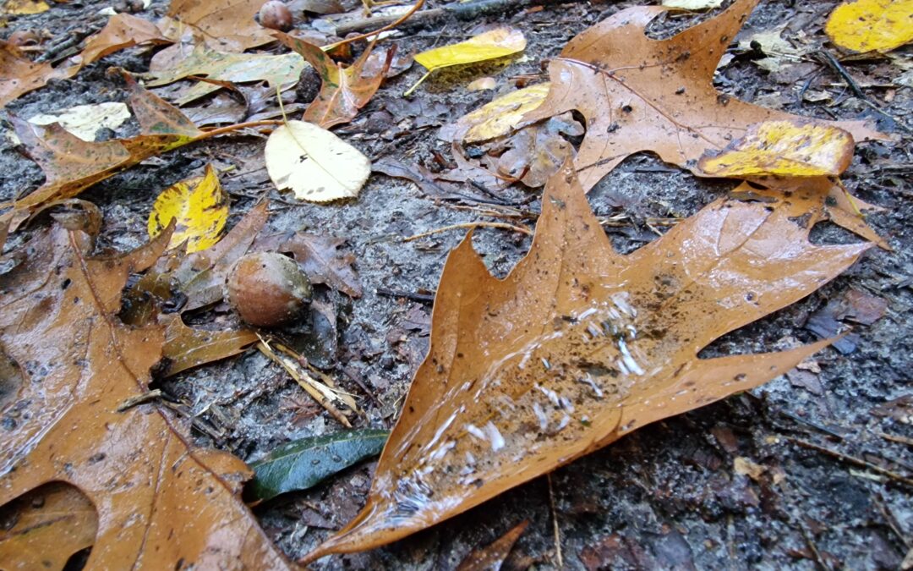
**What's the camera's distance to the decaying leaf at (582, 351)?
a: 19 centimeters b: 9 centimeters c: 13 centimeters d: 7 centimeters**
c

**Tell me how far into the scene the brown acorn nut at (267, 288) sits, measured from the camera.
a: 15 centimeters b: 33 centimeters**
a

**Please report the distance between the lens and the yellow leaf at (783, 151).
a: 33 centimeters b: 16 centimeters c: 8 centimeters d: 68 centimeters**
b

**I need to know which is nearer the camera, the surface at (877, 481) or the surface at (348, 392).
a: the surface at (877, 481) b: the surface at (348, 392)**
a

